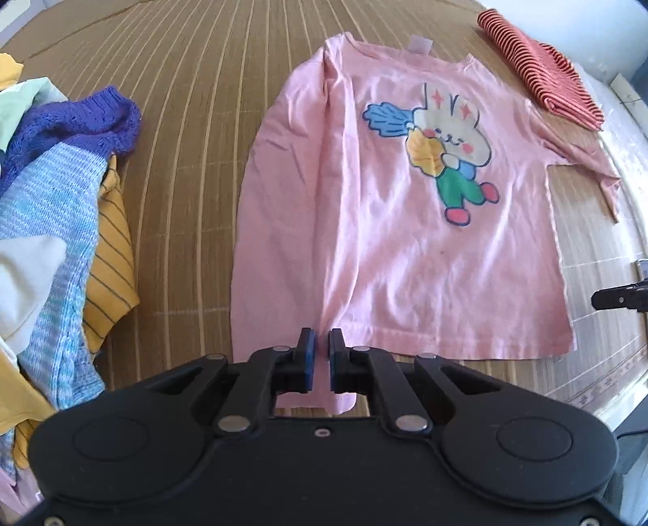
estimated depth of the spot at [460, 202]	24.6 centimeters
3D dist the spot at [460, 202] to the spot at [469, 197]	1.3 centimeters
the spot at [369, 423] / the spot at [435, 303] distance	16.8 centimeters
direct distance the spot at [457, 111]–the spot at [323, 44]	17.9 centimeters
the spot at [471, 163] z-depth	26.3 centimeters
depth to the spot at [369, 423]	6.2 centimeters
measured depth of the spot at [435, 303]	21.3 centimeters
